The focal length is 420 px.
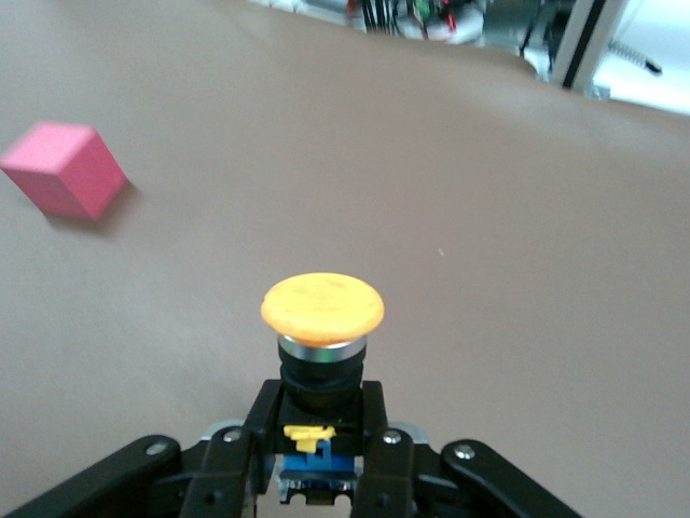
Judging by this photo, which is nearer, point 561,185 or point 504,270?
point 504,270

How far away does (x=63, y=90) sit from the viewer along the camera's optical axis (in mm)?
531

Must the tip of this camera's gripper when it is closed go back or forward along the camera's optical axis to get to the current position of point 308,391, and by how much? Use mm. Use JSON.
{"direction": "back", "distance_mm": 37}

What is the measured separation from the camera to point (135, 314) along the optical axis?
32.5 centimetres

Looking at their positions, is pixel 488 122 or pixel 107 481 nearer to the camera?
pixel 107 481

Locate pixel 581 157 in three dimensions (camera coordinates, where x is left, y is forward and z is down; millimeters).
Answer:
(-223, 397, -102)

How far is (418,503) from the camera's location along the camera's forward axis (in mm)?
107

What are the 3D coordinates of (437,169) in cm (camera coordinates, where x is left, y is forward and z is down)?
(-8.5, 39.9, -9.0)

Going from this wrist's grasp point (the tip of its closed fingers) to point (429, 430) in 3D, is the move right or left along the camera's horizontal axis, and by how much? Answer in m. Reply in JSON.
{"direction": "right", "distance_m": 0.061}

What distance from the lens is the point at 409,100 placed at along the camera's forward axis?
1.539 ft

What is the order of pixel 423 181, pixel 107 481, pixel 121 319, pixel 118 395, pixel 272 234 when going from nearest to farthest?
pixel 107 481 < pixel 118 395 < pixel 121 319 < pixel 272 234 < pixel 423 181

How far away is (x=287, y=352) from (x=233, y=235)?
0.259 meters

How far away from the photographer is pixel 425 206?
0.373 meters

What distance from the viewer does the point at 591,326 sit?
0.295 meters

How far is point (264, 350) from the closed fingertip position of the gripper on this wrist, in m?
0.145

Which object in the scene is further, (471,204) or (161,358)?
(471,204)

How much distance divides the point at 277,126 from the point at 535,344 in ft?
1.105

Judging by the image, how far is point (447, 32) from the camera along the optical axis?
0.566 m

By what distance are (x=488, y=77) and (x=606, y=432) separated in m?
0.396

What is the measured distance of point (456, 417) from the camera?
264mm

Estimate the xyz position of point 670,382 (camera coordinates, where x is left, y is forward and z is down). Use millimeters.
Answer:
(-209, 269, 77)

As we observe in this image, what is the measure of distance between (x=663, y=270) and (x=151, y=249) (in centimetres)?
41.7

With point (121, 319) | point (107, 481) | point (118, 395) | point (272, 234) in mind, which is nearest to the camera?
point (107, 481)

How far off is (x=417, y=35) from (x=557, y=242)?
37.4cm

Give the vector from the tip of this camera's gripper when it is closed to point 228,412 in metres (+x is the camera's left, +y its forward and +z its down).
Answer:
(0.069, 0.111, 0.036)

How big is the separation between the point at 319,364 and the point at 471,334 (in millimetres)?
200

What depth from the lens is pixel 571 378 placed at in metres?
0.274
